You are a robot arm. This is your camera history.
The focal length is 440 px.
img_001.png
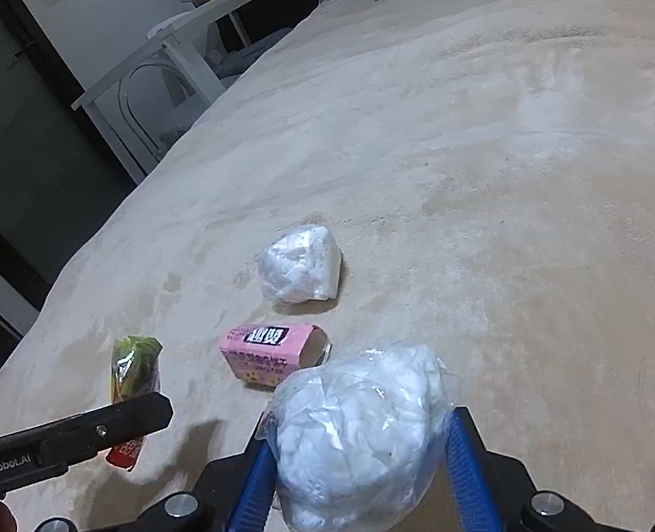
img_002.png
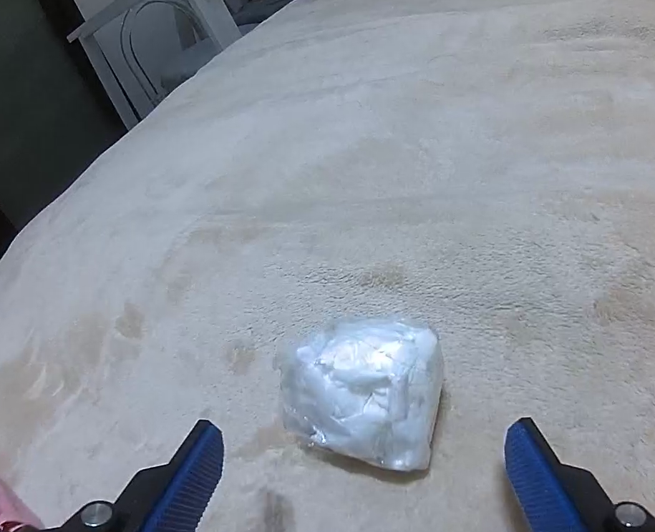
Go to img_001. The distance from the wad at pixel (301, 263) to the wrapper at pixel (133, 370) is 123 millimetres.
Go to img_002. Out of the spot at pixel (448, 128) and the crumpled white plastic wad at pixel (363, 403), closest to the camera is the crumpled white plastic wad at pixel (363, 403).
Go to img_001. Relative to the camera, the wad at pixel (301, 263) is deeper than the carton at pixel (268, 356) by 38 millimetres.
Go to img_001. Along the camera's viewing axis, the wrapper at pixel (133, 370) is 203 millimetres out.
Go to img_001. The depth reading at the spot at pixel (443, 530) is 154 millimetres.
